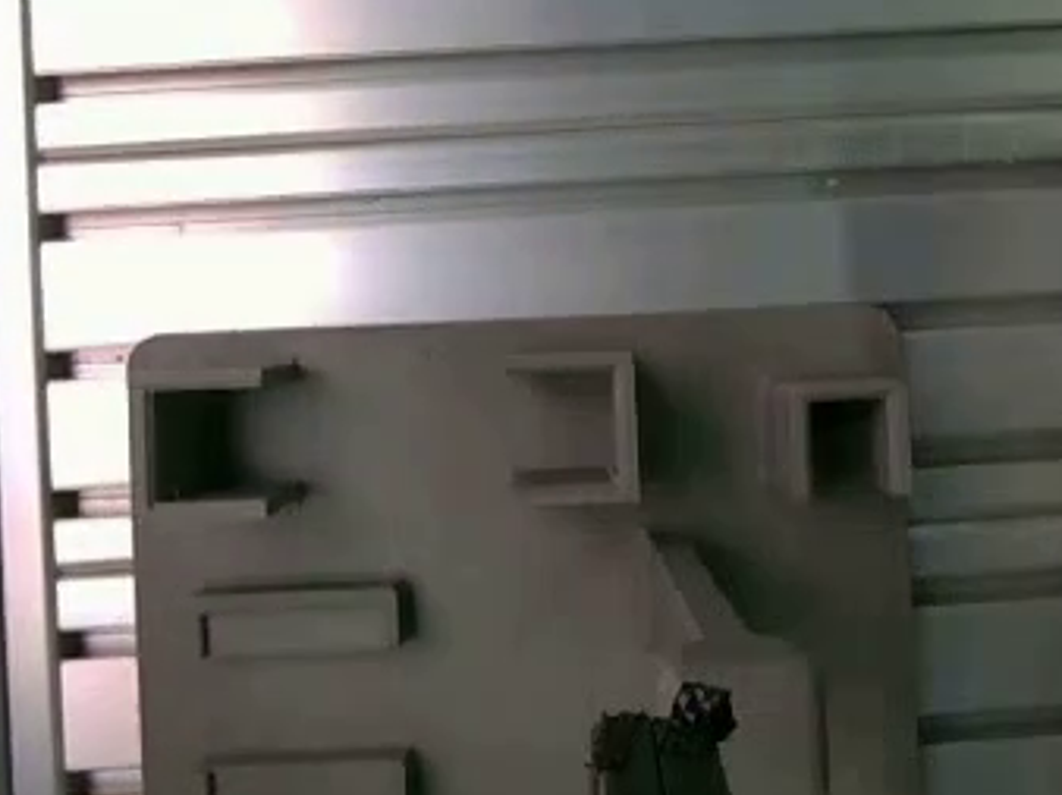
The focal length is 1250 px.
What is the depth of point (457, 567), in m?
0.36
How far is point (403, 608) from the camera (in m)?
0.36
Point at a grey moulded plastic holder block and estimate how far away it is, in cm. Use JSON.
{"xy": [576, 397], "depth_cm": 36.1}
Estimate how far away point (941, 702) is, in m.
0.37
